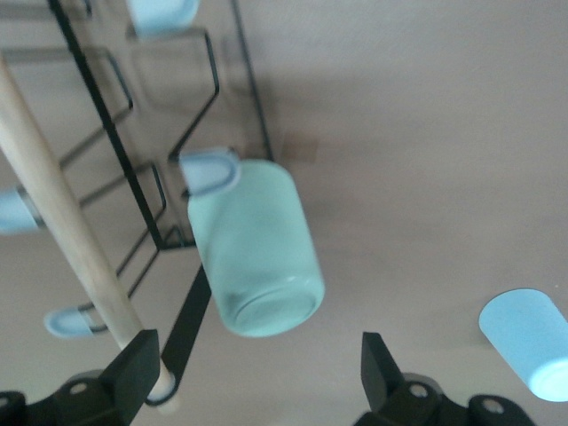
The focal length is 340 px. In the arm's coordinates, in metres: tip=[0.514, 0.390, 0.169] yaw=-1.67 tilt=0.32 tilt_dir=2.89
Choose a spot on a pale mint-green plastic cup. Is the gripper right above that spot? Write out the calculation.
Pale mint-green plastic cup: at (257, 248)
Spot straight below the gripper: (269, 295)
Gap right in the image ≈ -0.008 m
Gap up in the image ≈ 0.020 m
Image right, in the arm's axes = (cos(yaw), sin(yaw)) = (cos(-1.67), sin(-1.67)) = (-0.099, -0.995)
Image up, in the arm's axes = (-sin(yaw), cos(yaw)) = (0.995, -0.099)
Move = gap right × image right + gap up × image up = -0.008 × (-0.099, -0.995) + 0.020 × (0.995, -0.099) = (0.021, 0.006) m
Target = tip + move = (0.514, 0.390) + (0.021, 0.006) = (0.535, 0.396) m
Distance to move = √(0.021² + 0.006²) = 0.022 m
Lined up (within 0.02 m)? 0.022 ≥ 0.02, so no
